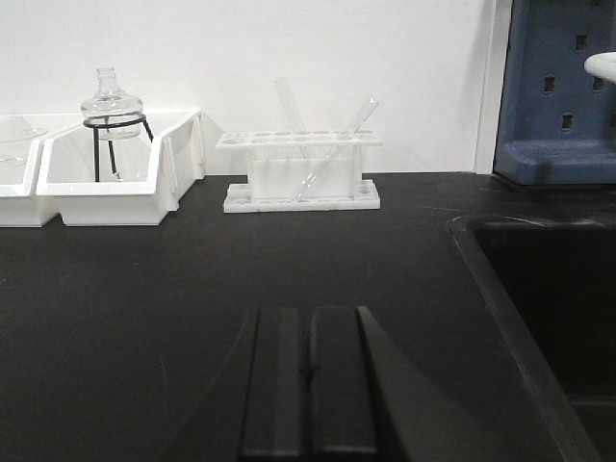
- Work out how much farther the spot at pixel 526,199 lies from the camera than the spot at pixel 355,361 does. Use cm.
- About 57.1 centimetres further away.
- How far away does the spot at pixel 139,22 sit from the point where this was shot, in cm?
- Around 73.5 centimetres.
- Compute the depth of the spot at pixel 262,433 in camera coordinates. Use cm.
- Looks like 7.3 centimetres.
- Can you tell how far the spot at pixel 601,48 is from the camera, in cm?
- About 68.6 centimetres from the camera.
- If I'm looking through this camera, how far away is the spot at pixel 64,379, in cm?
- Around 37.6 centimetres.
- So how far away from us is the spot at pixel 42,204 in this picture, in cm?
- Looks like 64.2 centimetres.
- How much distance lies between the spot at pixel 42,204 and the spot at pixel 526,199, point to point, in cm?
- roughly 65.7 centimetres
